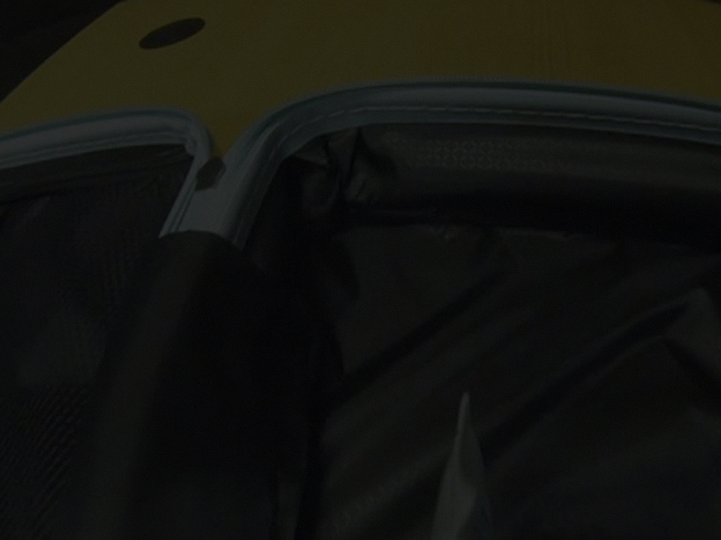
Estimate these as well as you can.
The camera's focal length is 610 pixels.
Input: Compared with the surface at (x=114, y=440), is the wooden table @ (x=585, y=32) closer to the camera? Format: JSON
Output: {"answer": false}
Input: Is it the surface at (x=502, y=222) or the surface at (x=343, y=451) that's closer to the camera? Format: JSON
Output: {"answer": "surface at (x=343, y=451)"}
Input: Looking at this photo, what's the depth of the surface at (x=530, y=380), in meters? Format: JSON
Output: {"answer_m": 0.190}
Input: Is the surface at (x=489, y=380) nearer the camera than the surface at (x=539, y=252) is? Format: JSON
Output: {"answer": true}
